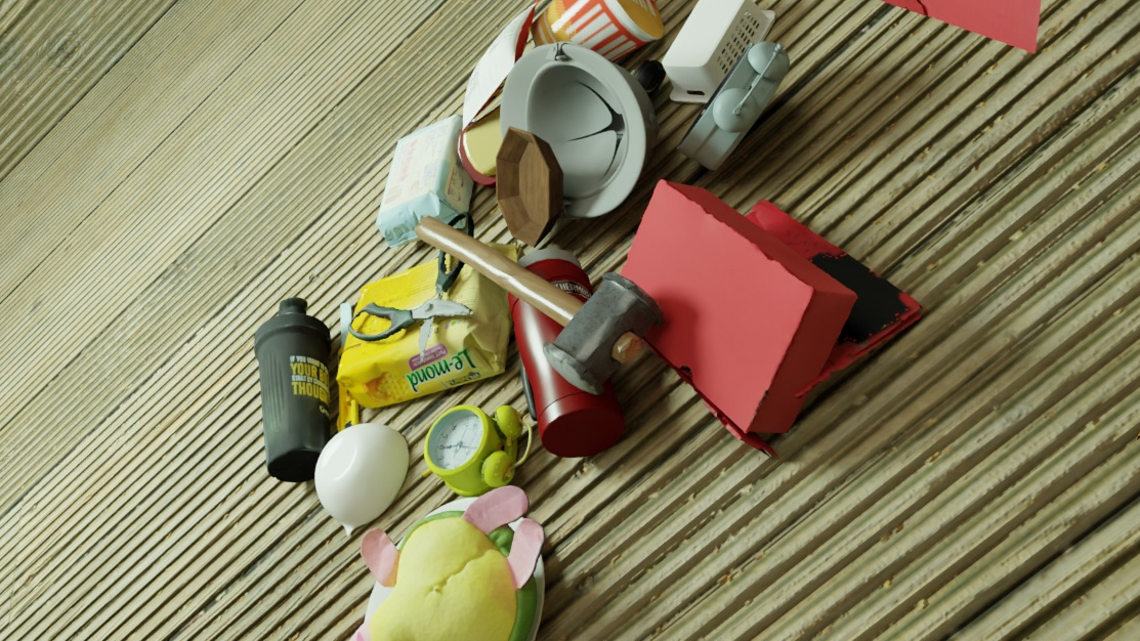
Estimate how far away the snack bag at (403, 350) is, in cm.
106.1
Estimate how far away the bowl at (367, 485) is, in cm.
101.3
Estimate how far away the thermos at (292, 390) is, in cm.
113.5
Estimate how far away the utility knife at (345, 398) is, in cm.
115.9
